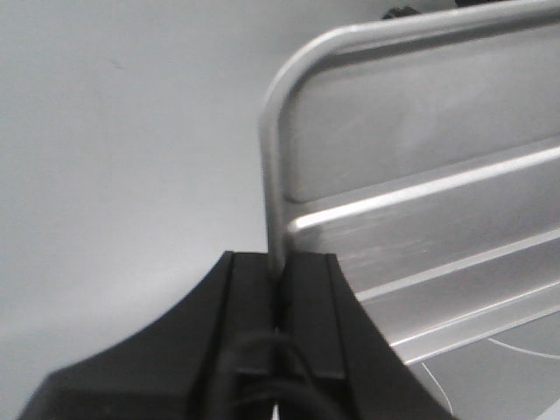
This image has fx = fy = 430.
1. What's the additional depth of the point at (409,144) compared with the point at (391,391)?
1.9 inches
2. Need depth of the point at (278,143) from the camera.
4.5 inches
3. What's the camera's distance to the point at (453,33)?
4.6 inches
